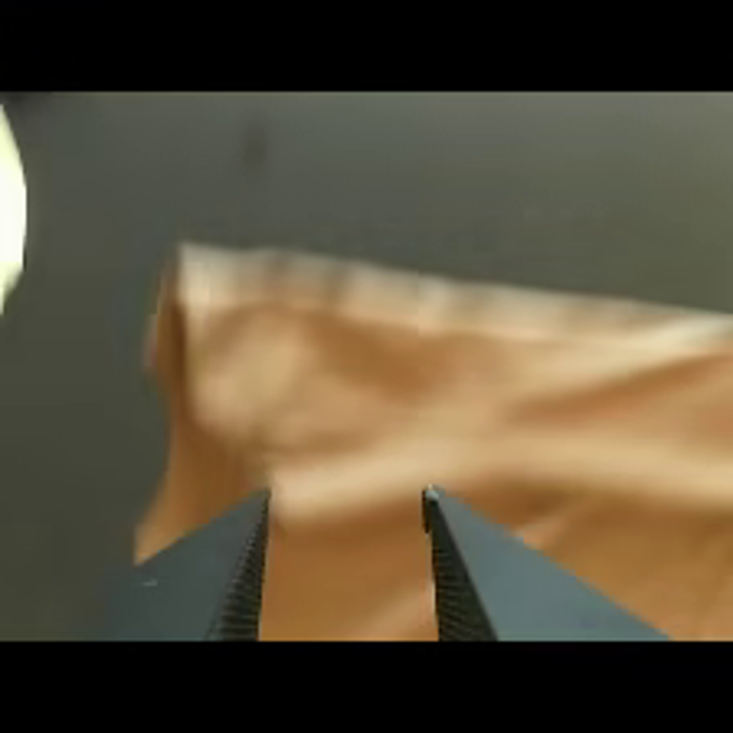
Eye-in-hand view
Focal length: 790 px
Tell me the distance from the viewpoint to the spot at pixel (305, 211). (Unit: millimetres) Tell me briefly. Looking through the camera, the spot at pixel (305, 211) is about 490 millimetres away.
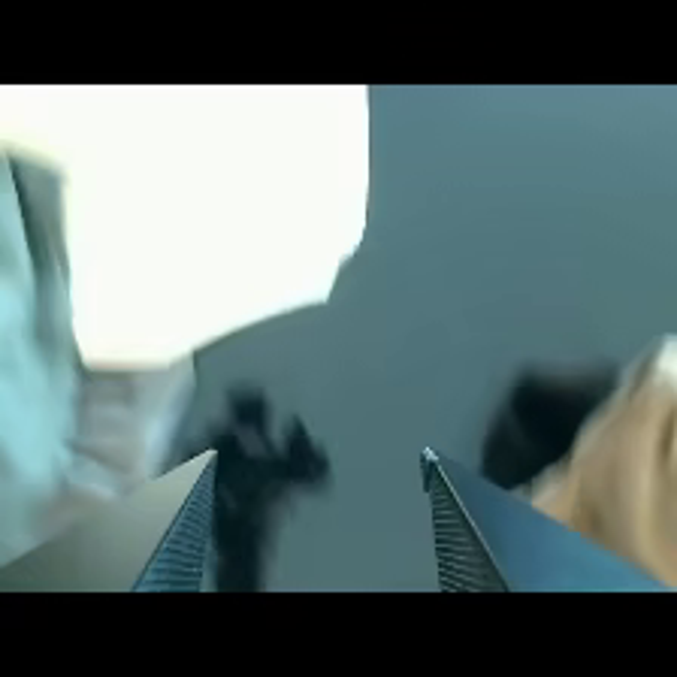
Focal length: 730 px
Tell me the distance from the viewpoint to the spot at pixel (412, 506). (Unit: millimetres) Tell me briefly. Looking through the camera, the spot at pixel (412, 506) is about 403 millimetres away.
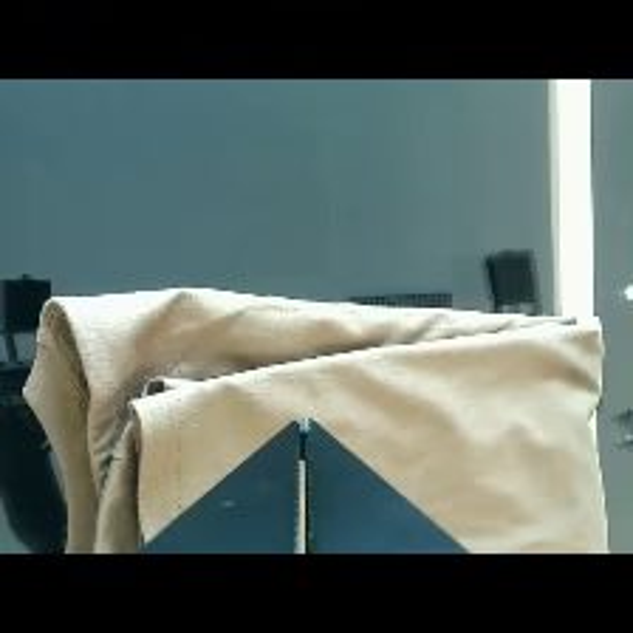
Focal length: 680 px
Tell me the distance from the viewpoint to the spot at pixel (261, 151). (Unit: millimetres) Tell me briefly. Looking through the camera, the spot at pixel (261, 151) is about 384 millimetres away.
